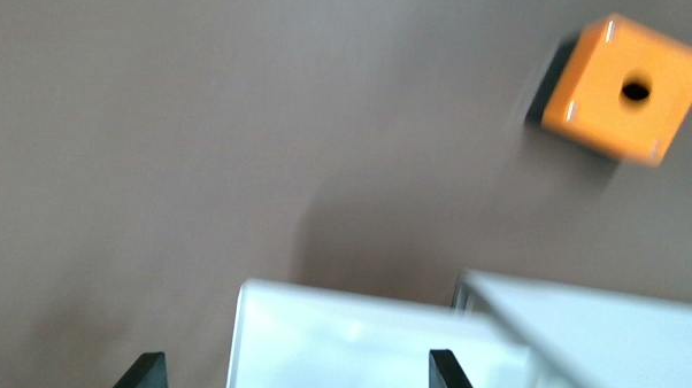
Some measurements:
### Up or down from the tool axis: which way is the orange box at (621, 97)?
up

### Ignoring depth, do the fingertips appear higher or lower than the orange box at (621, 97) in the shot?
lower

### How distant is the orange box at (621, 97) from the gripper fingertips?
28.7 centimeters

